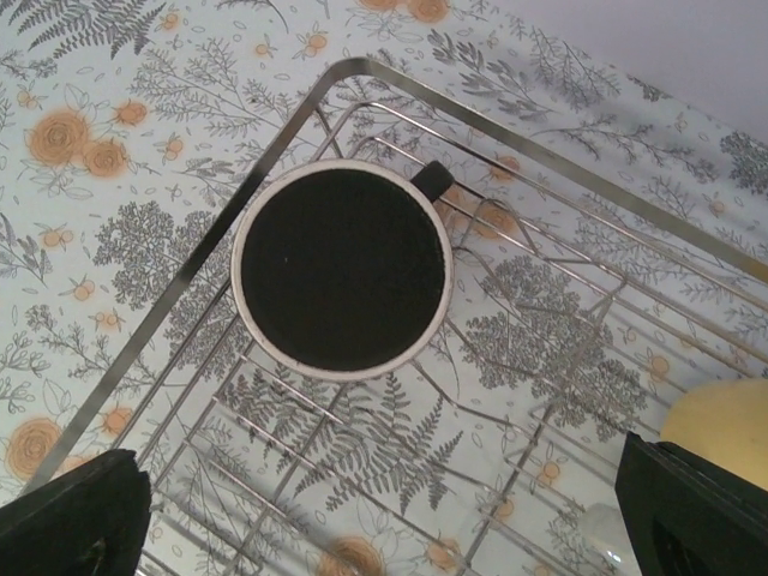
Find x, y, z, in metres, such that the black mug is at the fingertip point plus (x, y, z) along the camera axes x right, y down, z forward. (-0.016, -0.051, 0.096)
